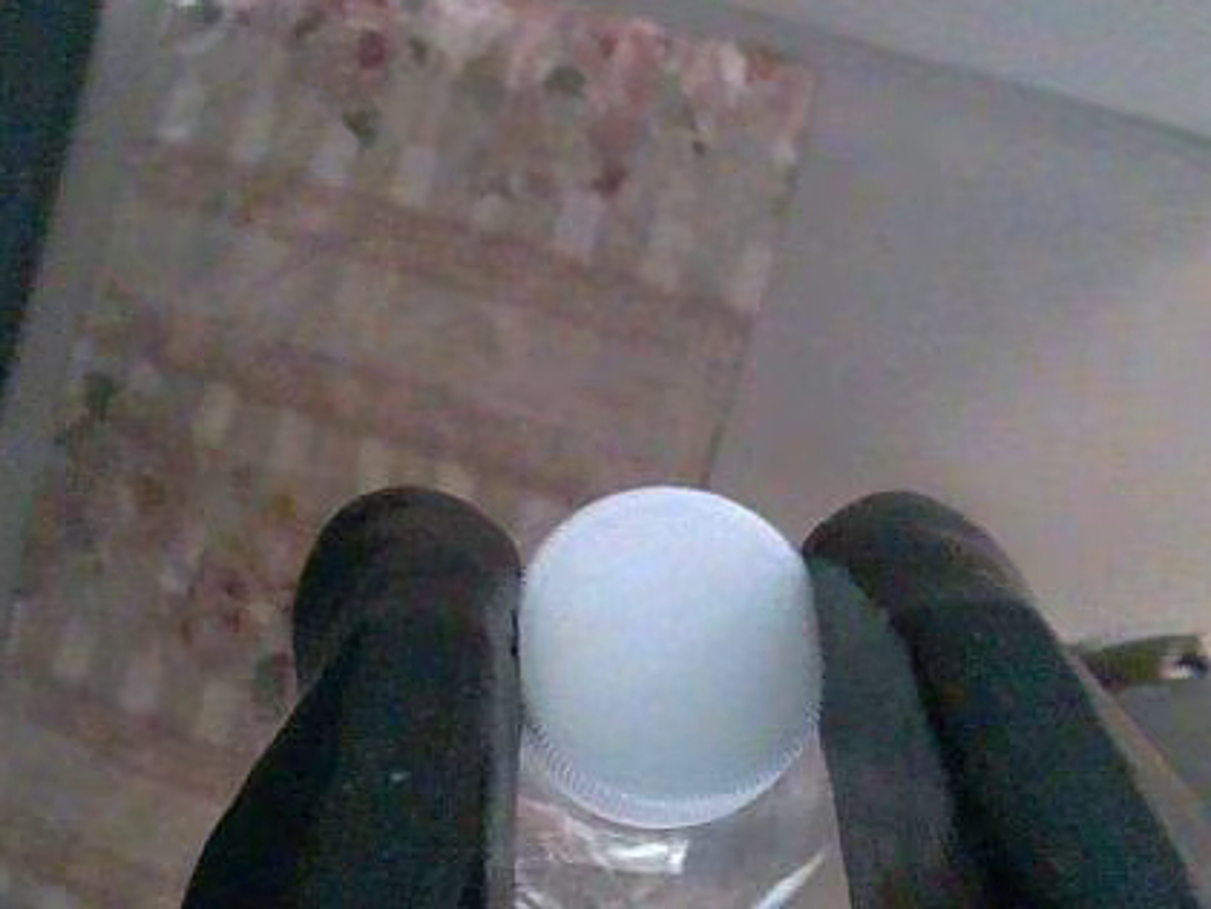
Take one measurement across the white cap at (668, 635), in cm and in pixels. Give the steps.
Physical size ≈ 2.8 cm
Opposite edges: (668, 487), (668, 827)
Size in the image = 827 - 487 = 340 px
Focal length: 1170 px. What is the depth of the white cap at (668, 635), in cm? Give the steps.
Depth = focal length · physical size / size in the image = 1170 · 2.8 / 340 = 9.6 cm
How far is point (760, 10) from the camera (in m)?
0.62
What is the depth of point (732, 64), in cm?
63.2
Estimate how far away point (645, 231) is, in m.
0.65
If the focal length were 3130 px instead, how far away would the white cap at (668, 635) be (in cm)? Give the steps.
Depth = focal length · physical size / size in the image = 3130 · 2.8 / 340 = 25.8 cm
